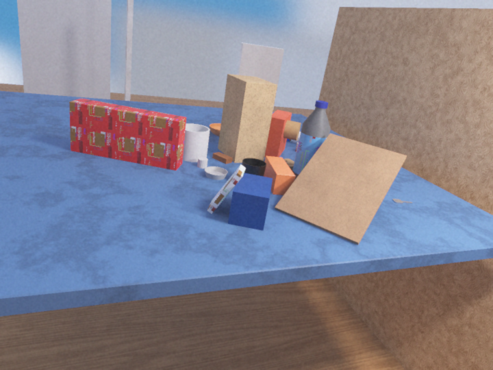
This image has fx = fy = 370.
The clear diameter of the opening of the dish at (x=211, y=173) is 2.0 in.
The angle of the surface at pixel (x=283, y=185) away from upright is 0 deg.
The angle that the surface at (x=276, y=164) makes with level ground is 0 deg.
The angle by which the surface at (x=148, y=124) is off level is 90 deg.
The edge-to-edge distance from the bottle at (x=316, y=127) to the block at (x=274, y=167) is 1.4 in.
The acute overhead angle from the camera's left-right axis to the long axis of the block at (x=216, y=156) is 41 deg.
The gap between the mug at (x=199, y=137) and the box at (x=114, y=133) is 1.0 in.
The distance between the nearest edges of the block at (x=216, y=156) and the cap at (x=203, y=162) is 2.3 in.
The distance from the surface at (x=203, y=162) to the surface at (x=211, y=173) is 1.7 in.
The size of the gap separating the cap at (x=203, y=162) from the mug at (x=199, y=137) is 0.8 in.
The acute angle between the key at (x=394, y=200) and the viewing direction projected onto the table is 82 deg.
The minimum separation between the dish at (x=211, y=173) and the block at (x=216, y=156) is 2.7 in.
